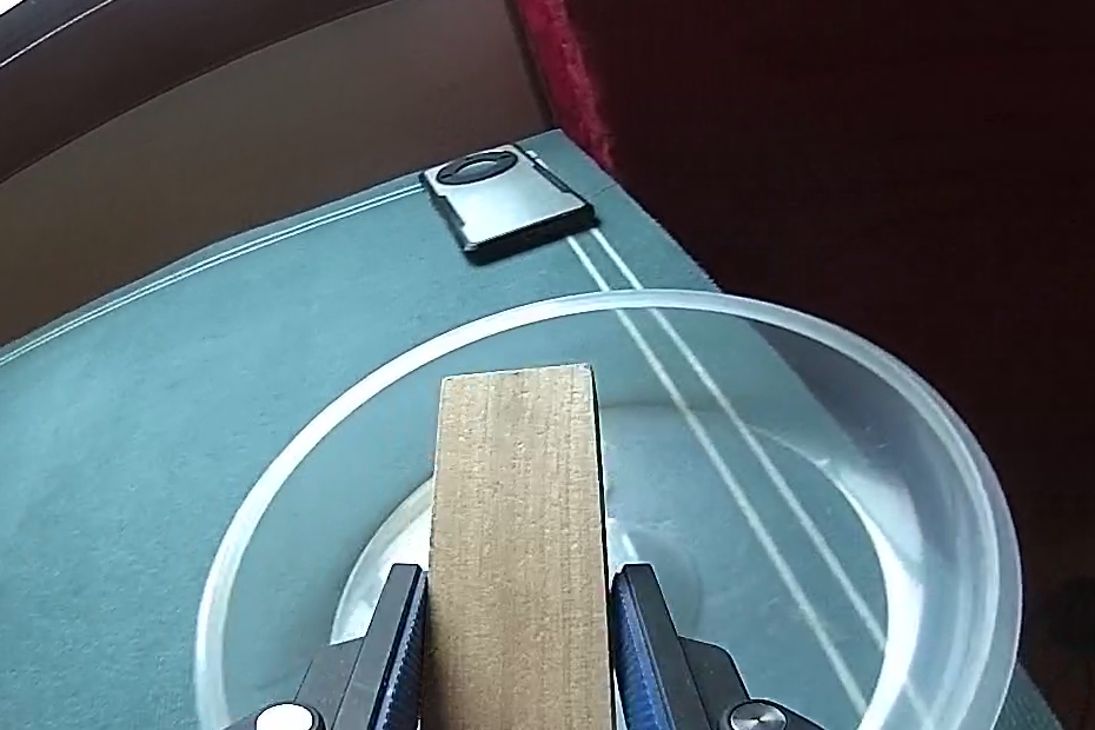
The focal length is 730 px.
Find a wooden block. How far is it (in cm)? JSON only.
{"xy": [519, 696], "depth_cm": 10.3}
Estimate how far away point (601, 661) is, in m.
0.105
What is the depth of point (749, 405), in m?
0.255
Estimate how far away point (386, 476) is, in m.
0.258
